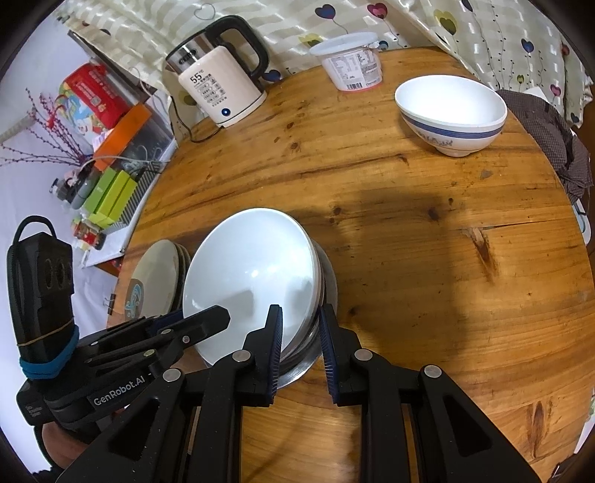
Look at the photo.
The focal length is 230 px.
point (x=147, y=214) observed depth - 18.3 inches
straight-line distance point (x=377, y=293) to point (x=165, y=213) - 16.6 inches
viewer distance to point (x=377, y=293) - 6.5 inches
